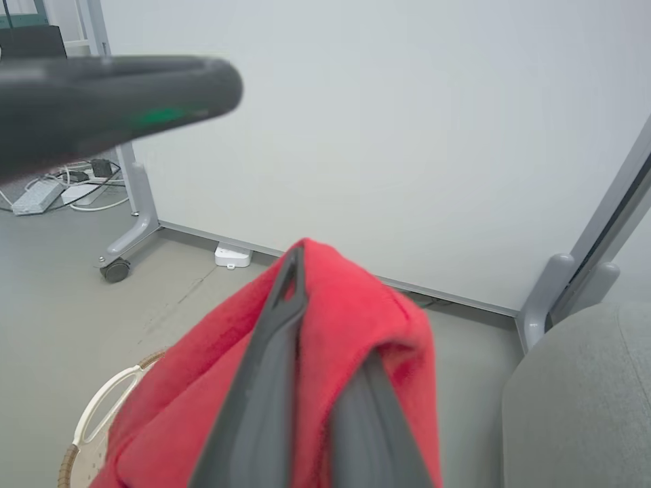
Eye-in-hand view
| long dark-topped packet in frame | NO. |
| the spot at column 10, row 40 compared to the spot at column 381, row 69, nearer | The spot at column 381, row 69. |
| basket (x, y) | column 87, row 420 |
